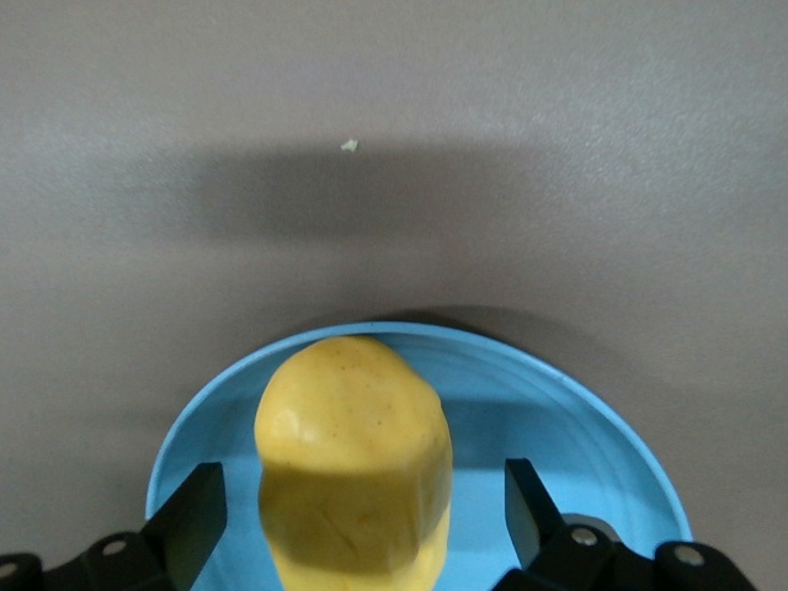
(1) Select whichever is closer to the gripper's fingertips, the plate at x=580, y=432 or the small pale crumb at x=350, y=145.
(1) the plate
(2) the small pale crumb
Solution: (1) the plate
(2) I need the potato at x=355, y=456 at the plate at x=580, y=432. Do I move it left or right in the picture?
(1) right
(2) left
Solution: (1) right
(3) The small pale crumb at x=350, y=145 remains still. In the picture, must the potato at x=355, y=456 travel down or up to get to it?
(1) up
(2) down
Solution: (1) up
